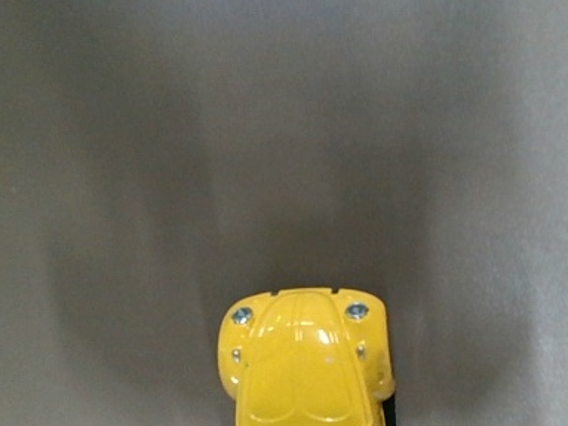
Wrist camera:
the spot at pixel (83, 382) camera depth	18.0 centimetres
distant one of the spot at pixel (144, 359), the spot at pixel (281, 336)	the spot at pixel (144, 359)
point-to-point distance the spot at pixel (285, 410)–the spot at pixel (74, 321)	8.0 centimetres
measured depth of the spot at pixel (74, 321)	17.9 centimetres
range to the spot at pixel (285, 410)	13.3 centimetres
